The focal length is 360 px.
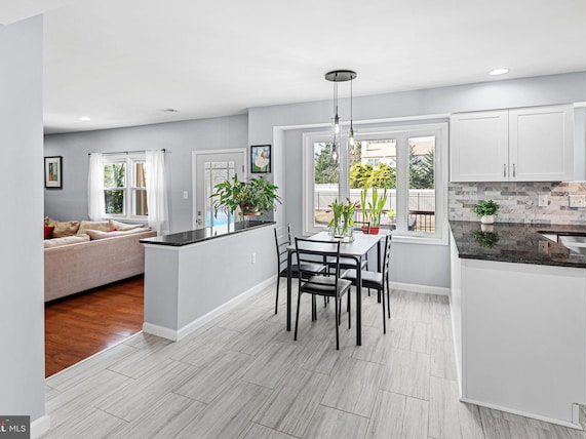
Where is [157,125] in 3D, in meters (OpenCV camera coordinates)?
(-2.41, -1.67, 6.39)

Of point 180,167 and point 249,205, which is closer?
point 249,205

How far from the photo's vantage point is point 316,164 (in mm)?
5107

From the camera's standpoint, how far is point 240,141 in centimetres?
575

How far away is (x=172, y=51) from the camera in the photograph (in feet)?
9.87

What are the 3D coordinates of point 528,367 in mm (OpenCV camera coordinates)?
(1330, 840, 2073)

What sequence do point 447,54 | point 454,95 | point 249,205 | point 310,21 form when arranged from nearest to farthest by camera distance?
point 310,21
point 447,54
point 454,95
point 249,205

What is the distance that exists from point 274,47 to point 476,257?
7.15 ft

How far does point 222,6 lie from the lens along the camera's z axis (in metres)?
2.26

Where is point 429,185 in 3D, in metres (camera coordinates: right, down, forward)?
(1.68, -0.42, 4.48)

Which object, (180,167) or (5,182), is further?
(180,167)

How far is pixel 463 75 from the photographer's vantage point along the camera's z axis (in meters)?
3.64

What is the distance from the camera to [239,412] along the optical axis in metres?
2.12

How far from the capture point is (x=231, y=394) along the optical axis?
7.55 feet

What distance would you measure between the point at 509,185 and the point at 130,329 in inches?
166

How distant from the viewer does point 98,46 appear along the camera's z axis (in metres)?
2.88

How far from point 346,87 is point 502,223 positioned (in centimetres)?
230

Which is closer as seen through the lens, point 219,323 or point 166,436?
point 166,436

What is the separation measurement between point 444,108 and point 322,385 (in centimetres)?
320

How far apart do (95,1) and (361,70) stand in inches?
89.4

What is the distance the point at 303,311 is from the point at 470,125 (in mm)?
2669

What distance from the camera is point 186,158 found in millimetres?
6201

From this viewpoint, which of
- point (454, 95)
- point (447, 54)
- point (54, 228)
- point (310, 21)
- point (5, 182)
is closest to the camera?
point (5, 182)
